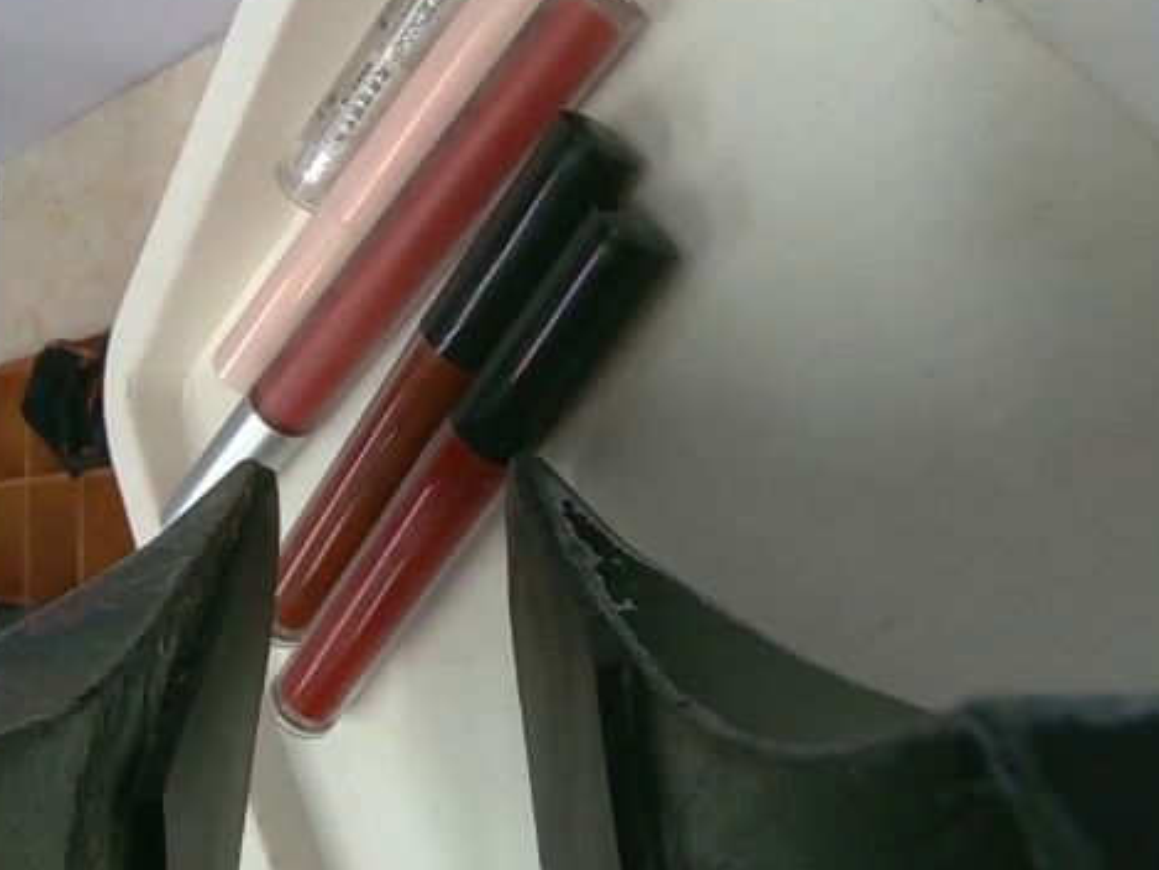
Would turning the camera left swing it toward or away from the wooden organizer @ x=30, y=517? Toward.
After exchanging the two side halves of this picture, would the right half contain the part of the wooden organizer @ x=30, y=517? Yes.
